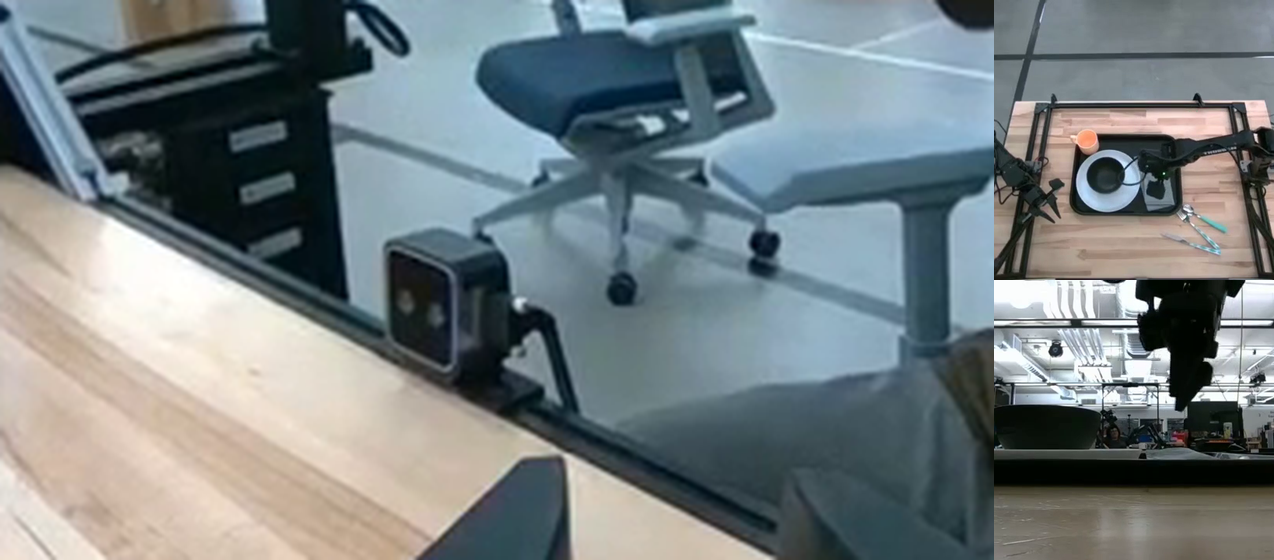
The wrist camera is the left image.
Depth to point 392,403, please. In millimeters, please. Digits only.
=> 445
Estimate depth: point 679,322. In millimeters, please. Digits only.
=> 1969
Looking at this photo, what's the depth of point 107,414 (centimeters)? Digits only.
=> 45.1
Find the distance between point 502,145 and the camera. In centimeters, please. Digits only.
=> 265.6
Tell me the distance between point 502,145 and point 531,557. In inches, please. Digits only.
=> 102.0
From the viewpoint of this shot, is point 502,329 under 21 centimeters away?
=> No.
